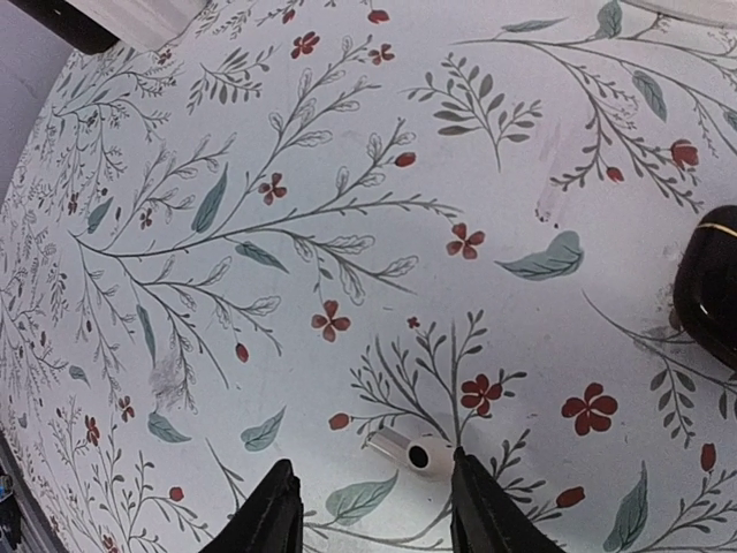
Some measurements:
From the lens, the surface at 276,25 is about 18.3 centimetres away.
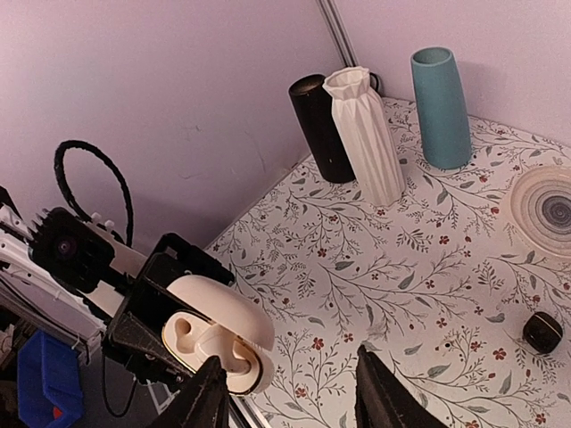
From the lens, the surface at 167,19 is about 48.5 centimetres away.
